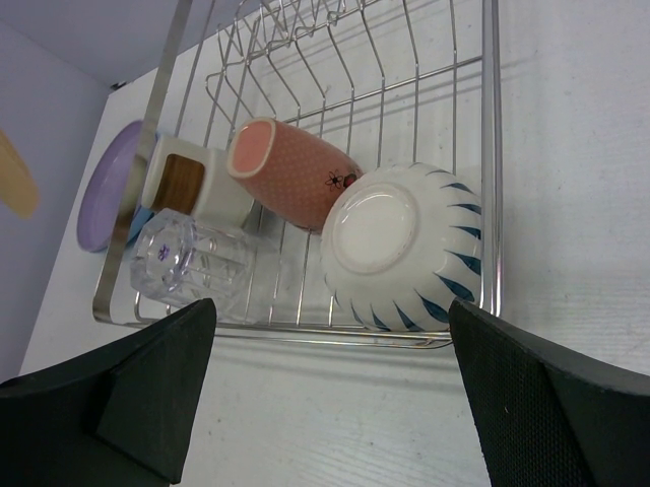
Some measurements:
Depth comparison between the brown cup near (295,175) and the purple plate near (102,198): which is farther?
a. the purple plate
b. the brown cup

a. the purple plate

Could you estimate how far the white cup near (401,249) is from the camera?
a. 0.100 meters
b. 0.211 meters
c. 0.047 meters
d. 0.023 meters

b. 0.211 meters

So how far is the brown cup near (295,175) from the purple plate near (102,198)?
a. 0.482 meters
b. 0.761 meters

a. 0.482 meters

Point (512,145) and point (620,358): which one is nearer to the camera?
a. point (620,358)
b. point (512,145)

a. point (620,358)

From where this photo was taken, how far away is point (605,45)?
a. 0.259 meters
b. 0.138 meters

a. 0.259 meters

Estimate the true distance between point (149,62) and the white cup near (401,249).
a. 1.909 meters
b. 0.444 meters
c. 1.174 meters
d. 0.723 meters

d. 0.723 meters

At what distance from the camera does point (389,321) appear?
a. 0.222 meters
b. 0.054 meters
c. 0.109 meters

a. 0.222 meters

